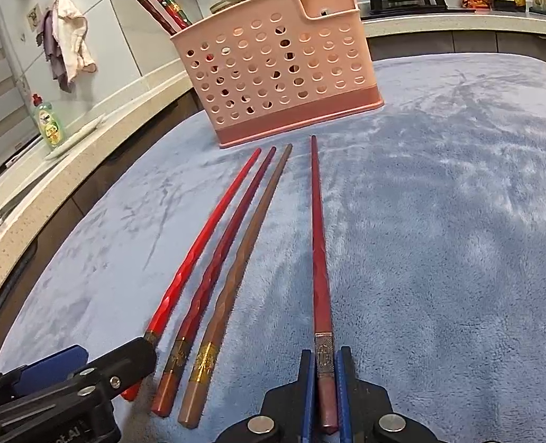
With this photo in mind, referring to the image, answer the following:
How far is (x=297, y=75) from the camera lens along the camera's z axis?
29.8 cm

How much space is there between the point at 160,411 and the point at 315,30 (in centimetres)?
31.1

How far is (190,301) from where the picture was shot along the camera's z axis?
0.178 m

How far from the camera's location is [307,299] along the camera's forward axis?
0.477 feet

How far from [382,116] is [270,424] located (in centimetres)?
27.6

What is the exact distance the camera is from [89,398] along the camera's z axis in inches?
3.19

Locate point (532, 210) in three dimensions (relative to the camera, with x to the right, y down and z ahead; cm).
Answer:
(13.0, -1.2, 13.0)

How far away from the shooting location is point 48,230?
15.87 inches

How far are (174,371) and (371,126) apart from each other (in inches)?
9.48

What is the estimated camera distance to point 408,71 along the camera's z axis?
0.394m

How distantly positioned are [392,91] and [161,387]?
355 mm

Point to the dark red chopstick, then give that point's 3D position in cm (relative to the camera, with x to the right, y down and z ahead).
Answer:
(318, 242), at (2.4, 1.1, 17.0)

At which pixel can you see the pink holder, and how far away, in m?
(279,68), 0.296 m

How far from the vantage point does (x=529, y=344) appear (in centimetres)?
8.3

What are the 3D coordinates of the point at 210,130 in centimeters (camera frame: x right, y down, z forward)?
(-9.1, -13.0, 45.2)

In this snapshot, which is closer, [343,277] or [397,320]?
[397,320]

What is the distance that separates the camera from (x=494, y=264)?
0.383 feet

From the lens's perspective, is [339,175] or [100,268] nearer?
[339,175]
